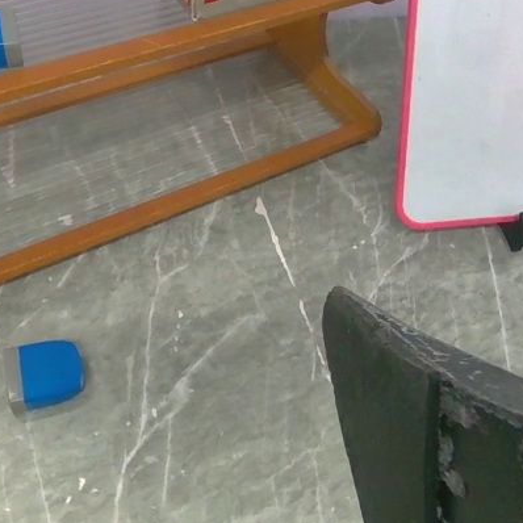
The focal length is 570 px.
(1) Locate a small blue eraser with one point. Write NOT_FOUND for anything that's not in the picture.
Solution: x=49, y=373
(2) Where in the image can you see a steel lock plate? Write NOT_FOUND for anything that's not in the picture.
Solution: NOT_FOUND
